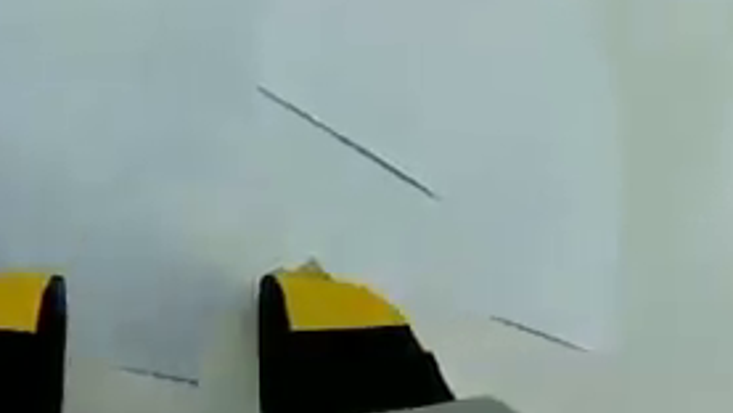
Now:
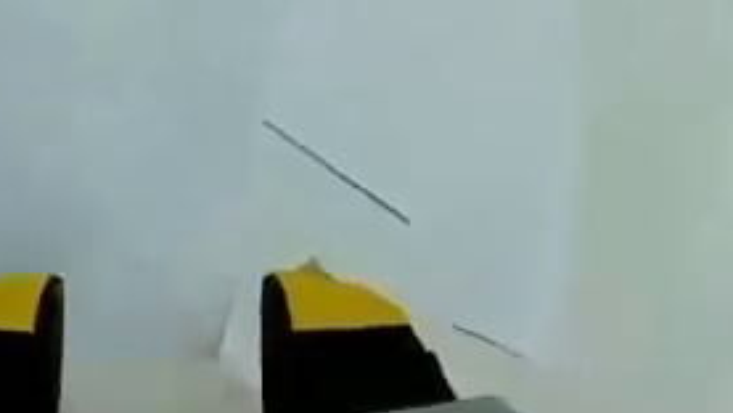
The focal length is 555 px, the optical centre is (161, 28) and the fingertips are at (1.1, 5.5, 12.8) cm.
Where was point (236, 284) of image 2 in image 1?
[228, 276]
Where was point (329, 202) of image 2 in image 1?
[339, 173]
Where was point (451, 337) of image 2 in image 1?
[487, 328]
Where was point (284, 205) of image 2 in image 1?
[284, 179]
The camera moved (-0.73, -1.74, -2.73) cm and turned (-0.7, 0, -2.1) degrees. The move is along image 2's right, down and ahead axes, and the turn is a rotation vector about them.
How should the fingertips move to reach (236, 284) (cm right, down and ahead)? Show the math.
In image 1: (228, 276)
Lens distortion: too large to triangulate
Depth by eye ≈ 15.6 cm
Right of the camera ≈ 2.3 cm
Down from the camera ≈ 7.8 cm
Offset = (right, down, depth) − fingertips = (2.3, 7.8, 15.6) − (1.1, 5.5, 12.8) = (1.2, 2.3, 2.8) cm
Between the fingers? no
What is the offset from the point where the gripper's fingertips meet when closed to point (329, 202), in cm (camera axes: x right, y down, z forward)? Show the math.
In image 1: (339, 173)
Lens distortion: too large to triangulate
Depth by eye ≈ 18.2 cm
Right of the camera ≈ 5.9 cm
Down from the camera ≈ 6.1 cm
Offset = (right, down, depth) − fingertips = (5.9, 6.1, 18.2) − (1.1, 5.5, 12.8) = (4.8, 0.6, 5.4) cm
Between the fingers? no
